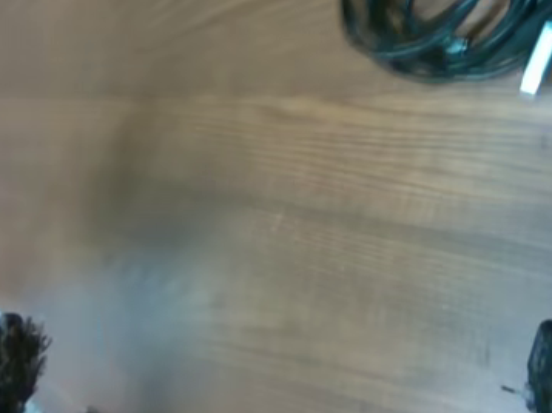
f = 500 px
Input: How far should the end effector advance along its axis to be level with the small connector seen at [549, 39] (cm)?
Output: I'd say 14.9 cm.
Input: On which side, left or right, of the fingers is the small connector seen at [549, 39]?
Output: Should be right.
